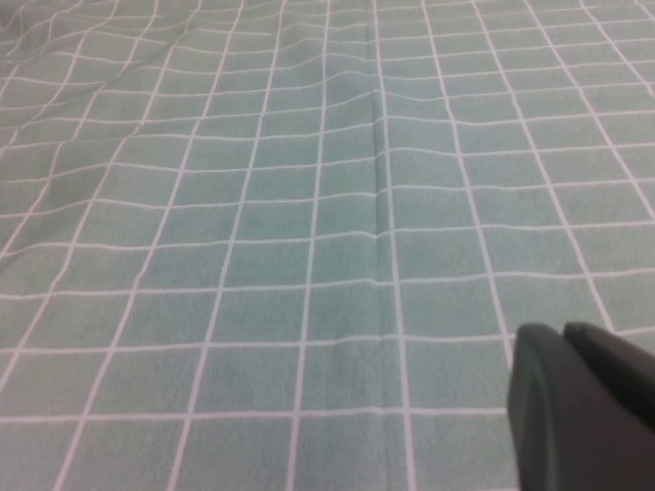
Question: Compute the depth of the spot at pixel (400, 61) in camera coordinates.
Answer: 50.0 cm

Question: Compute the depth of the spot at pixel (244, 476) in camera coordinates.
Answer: 24.4 cm

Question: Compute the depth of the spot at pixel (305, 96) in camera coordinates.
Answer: 48.0 cm

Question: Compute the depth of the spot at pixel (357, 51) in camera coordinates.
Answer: 52.0 cm

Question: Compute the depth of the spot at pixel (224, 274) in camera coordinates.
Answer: 33.9 cm

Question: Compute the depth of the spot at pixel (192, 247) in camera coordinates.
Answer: 36.0 cm

